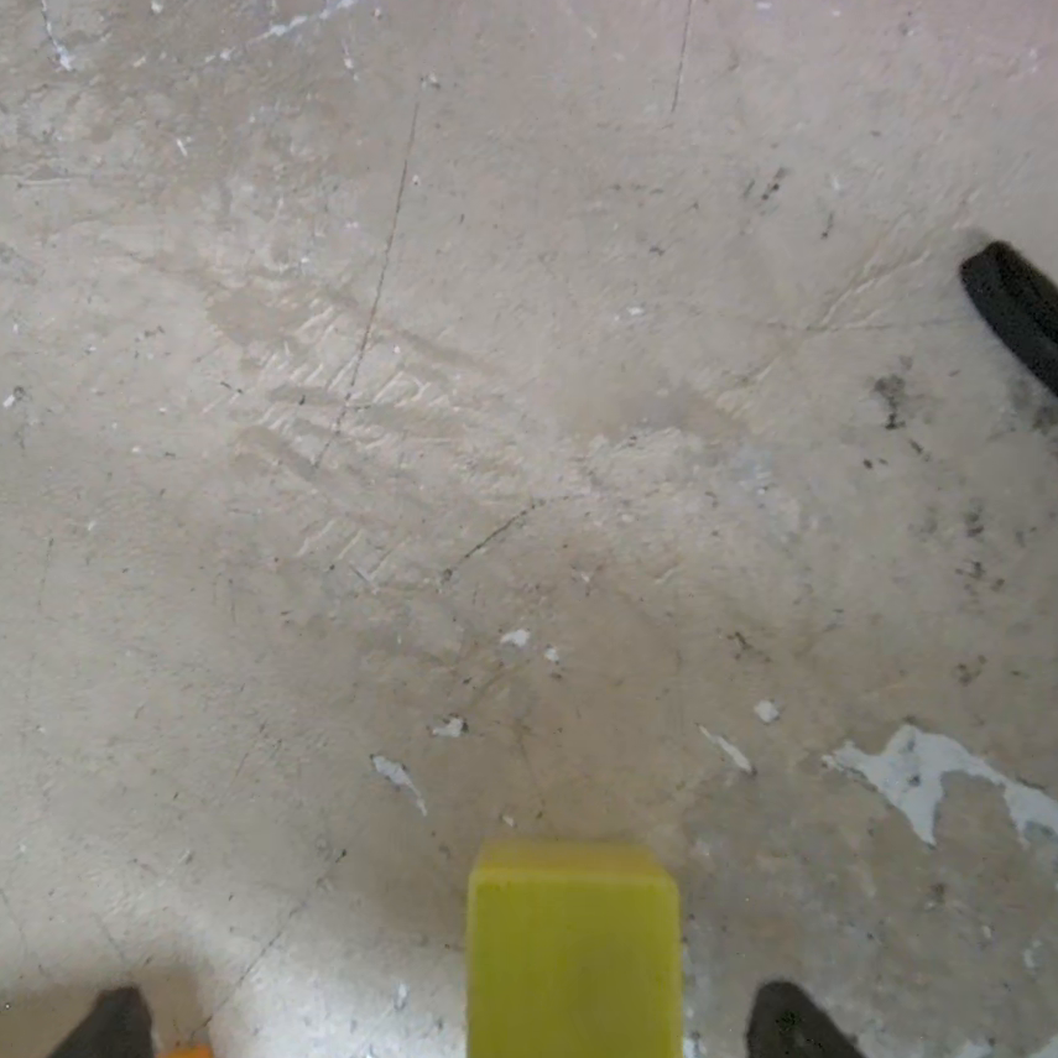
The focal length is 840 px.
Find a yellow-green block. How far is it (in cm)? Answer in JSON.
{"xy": [573, 981], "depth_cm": 11.9}
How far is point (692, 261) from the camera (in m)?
0.163
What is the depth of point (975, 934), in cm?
14.1
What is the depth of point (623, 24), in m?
0.171
